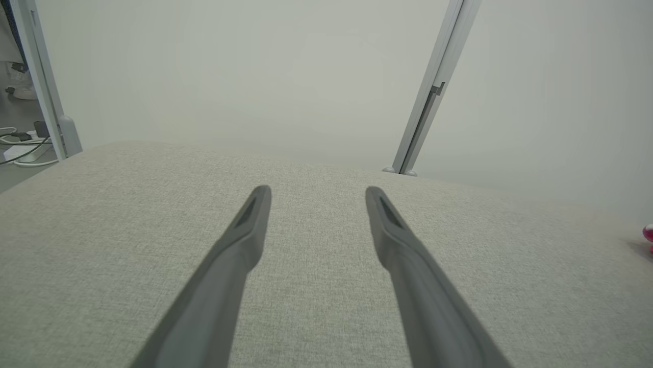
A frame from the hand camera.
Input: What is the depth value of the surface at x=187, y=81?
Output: Somewhere near 66.0 cm.
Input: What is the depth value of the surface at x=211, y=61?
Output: Somewhere near 63.4 cm.
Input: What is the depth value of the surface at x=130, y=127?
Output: Somewhere near 73.1 cm.
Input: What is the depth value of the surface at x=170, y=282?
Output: Somewhere near 19.7 cm.
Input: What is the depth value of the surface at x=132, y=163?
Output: Somewhere near 35.1 cm.
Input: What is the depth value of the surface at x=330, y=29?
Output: Somewhere near 59.4 cm.
